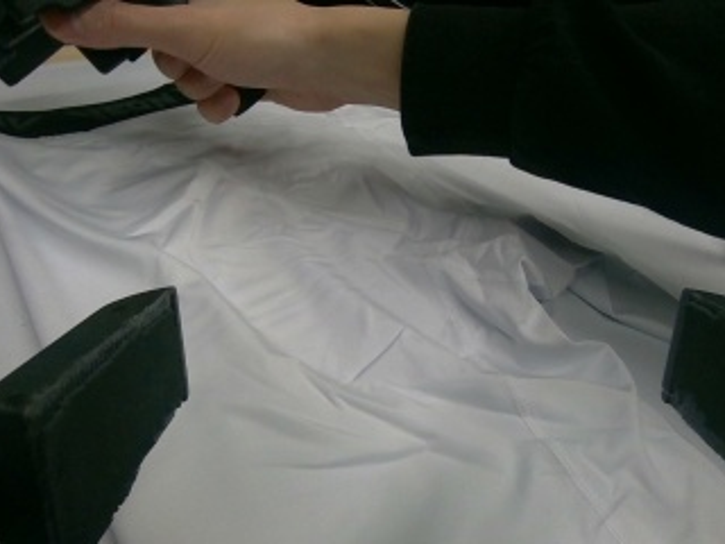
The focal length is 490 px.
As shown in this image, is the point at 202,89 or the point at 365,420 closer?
the point at 365,420

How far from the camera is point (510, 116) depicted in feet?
0.785

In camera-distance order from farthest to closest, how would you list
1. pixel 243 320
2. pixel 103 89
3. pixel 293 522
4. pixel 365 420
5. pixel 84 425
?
pixel 103 89
pixel 243 320
pixel 365 420
pixel 293 522
pixel 84 425

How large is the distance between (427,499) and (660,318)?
181 mm

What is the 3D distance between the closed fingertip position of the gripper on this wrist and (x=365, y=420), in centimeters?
8.5

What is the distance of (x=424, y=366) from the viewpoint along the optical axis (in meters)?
0.206

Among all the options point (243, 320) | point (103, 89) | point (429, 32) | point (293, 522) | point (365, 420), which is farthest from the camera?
point (103, 89)

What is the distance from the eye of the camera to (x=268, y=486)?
0.512ft

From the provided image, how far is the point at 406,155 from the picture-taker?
361mm

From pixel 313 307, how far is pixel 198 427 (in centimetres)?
7.4

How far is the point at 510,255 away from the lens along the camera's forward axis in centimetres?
23.7

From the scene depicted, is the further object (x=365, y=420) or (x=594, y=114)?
(x=594, y=114)

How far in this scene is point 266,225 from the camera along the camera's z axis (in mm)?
263

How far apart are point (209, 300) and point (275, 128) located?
18.2cm

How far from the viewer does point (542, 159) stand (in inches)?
9.50

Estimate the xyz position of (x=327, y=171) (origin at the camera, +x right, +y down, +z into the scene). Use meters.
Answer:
(-0.022, -0.065, 0.319)

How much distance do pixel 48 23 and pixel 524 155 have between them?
9.52 inches

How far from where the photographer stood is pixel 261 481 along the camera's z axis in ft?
0.513

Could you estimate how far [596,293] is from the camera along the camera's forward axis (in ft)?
0.880

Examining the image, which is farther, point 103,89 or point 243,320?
point 103,89

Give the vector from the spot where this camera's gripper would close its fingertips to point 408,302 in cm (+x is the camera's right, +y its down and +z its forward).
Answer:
(0.8, 0.8, 12.1)

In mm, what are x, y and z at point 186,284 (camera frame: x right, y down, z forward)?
(-77, 6, 218)

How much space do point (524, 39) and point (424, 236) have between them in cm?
10.9

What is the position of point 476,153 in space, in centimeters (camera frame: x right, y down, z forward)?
(6.1, -6.3, 25.9)

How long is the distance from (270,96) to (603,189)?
0.603 ft

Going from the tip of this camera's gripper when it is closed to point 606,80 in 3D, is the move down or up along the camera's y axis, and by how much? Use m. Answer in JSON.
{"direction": "up", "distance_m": 0.092}

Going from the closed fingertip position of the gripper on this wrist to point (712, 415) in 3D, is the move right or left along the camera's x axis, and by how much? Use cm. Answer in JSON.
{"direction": "right", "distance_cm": 4.0}
